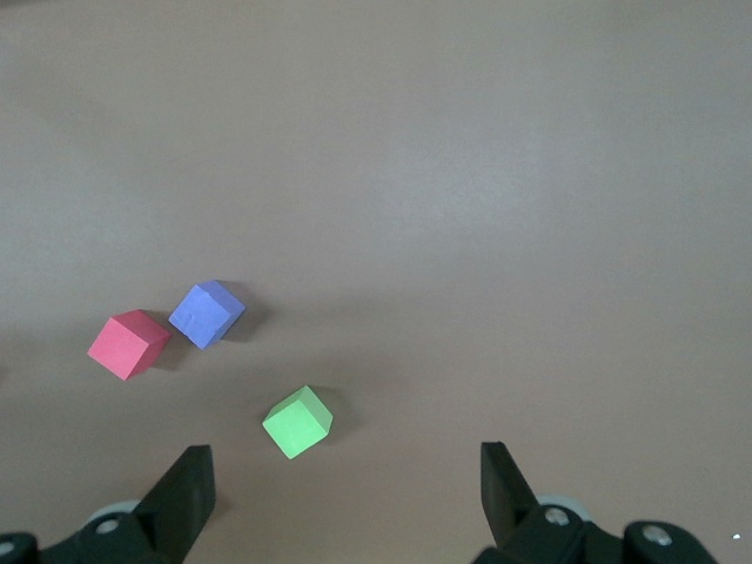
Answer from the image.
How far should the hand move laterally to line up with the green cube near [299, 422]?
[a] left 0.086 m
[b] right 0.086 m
a

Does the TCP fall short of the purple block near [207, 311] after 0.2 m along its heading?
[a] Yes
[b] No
a

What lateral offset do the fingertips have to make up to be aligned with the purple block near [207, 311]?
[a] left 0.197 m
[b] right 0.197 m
a

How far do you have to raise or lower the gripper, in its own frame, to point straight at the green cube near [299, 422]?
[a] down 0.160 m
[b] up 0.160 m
a

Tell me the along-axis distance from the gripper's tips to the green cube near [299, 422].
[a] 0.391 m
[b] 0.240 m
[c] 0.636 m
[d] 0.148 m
a

